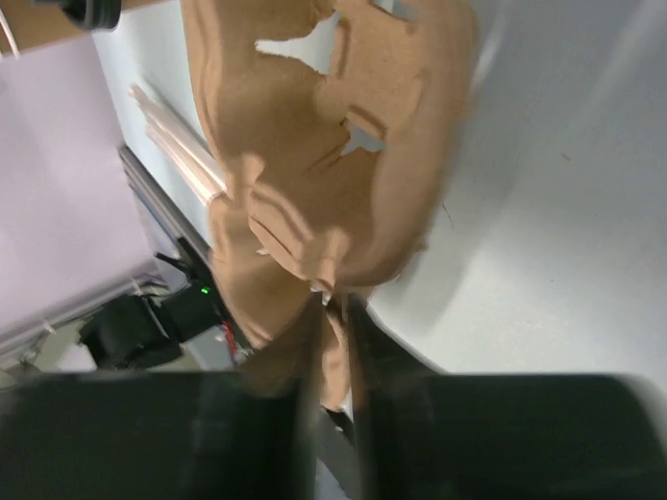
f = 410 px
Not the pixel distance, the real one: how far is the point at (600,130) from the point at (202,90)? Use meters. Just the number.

0.122

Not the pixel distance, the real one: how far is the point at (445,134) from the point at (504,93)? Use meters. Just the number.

0.037

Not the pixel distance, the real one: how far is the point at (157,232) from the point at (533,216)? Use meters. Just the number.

0.651

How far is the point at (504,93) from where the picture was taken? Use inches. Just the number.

5.2

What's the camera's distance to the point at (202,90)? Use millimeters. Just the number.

134

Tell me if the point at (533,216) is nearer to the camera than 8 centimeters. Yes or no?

No.

